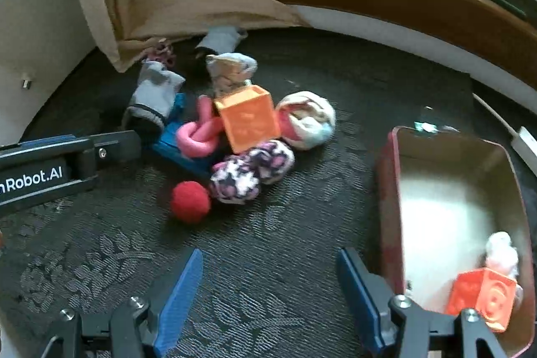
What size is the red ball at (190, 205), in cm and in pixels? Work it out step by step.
Real span ≈ 4.2 cm
Edge pixels: (190, 180), (190, 223)
Span in the image = 223 - 180 = 43 px
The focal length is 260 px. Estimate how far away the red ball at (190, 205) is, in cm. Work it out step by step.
Distance = focal length * real span / span in the image = 260 * 4.2 / 43 = 25.4 cm
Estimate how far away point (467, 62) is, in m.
0.34
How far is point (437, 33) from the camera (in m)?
0.33
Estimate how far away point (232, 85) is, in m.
0.28
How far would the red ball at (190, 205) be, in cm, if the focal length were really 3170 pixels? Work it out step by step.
Distance = focal length * real span / span in the image = 3170 * 4.2 / 43 = 309.6 cm
